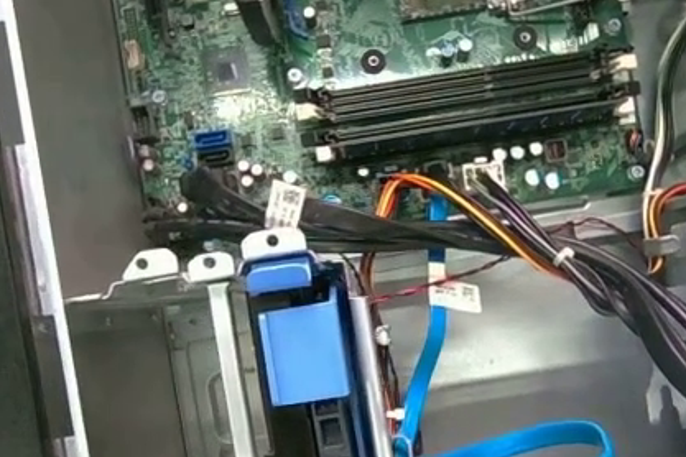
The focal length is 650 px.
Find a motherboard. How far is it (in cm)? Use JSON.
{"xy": [324, 48], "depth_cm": 31.7}
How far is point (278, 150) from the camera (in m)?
0.32
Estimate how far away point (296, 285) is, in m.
0.17
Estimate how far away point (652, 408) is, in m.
0.28
